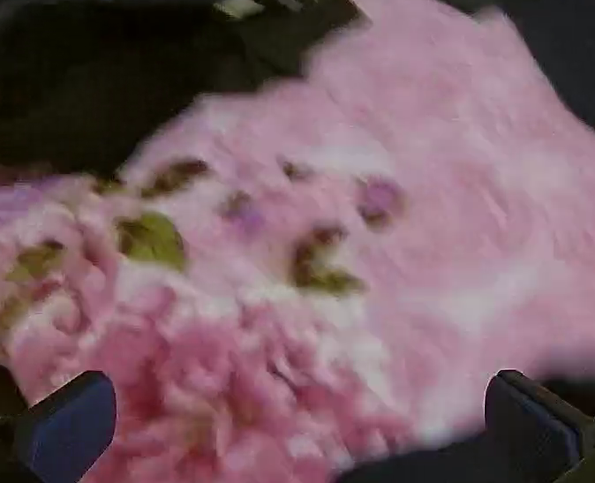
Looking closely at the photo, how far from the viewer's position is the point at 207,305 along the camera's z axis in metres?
0.462

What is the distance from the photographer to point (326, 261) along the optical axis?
18.73 inches

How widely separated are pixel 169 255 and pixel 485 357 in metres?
0.246

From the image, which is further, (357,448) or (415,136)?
(415,136)

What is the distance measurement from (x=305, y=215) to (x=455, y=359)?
0.549 ft

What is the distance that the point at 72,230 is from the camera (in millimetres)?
531

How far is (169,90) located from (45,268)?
208 millimetres

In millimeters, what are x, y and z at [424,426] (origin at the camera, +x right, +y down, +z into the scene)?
(78, 114, 387)

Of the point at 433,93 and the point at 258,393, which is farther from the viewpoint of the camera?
the point at 433,93

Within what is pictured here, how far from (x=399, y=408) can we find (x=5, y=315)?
0.313 metres

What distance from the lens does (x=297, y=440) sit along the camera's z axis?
38.4cm

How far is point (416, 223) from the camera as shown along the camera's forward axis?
1.584 ft

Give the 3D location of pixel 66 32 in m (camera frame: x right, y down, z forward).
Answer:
(-0.217, -0.196, 0.567)

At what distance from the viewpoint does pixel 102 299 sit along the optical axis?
48.1 cm

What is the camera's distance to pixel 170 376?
42.7 cm

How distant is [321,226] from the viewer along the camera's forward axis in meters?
0.499

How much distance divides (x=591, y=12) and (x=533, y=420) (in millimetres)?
601

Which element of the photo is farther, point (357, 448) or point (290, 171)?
point (290, 171)

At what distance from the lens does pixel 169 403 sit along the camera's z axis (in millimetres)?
416

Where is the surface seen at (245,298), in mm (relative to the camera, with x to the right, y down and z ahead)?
(-36, 40, 465)

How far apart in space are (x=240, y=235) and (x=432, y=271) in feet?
0.489
